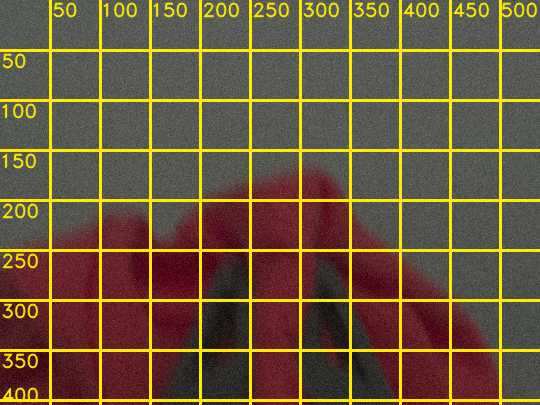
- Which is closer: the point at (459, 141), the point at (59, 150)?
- The point at (459, 141).
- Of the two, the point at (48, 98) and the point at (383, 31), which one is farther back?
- The point at (48, 98).
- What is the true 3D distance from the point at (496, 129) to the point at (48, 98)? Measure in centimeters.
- ~48.6 cm.
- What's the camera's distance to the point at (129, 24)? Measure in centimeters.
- ~72.8 cm.
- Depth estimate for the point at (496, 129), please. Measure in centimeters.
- ~66.2 cm.
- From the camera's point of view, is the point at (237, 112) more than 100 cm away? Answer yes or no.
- No.
